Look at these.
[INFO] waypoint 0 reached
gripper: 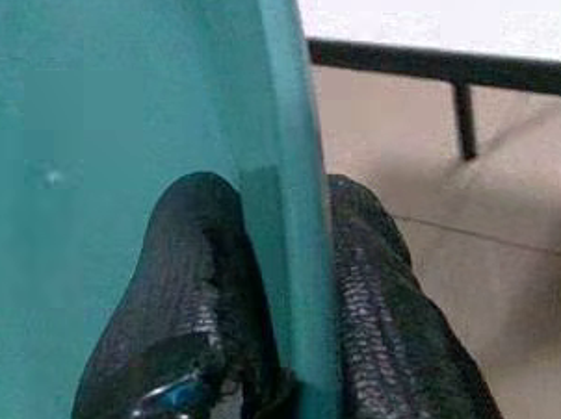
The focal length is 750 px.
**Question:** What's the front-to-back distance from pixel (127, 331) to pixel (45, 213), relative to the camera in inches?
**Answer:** 3.3

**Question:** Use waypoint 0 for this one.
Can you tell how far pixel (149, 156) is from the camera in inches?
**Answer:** 4.7

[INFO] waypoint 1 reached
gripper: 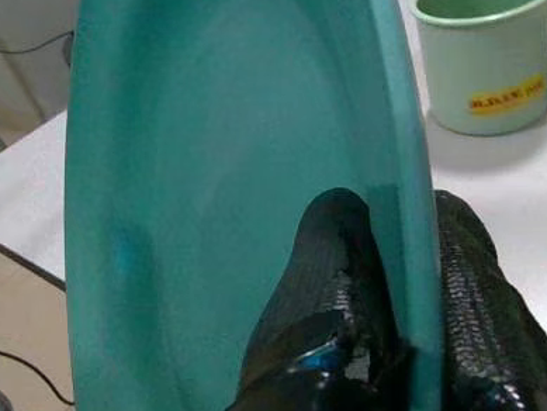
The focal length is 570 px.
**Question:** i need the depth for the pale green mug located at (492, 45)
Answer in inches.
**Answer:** 12.7

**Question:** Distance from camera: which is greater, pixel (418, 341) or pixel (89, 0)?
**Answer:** pixel (89, 0)

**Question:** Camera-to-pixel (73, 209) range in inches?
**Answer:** 8.5

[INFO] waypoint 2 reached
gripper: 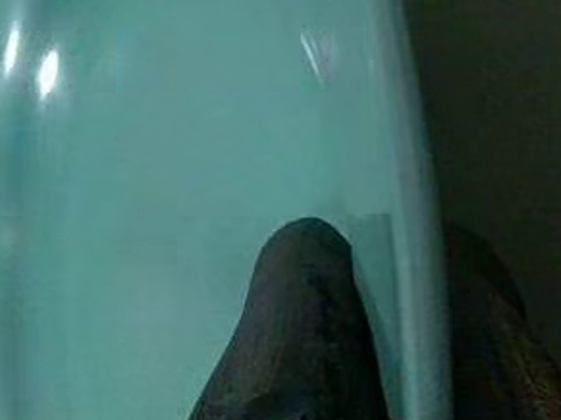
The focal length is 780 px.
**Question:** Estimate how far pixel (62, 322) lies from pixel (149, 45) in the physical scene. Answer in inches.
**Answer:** 3.0

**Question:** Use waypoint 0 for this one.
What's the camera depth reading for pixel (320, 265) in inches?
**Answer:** 2.4

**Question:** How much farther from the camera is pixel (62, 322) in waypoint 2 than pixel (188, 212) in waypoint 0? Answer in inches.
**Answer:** 4.3

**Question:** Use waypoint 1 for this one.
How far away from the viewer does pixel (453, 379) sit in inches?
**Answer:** 2.3

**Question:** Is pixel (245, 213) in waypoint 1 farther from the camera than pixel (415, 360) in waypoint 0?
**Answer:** Yes

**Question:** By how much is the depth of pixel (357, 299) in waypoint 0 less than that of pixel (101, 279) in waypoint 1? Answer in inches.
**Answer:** 5.8

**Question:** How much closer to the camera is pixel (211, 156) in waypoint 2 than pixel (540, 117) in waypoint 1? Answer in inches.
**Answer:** 8.9

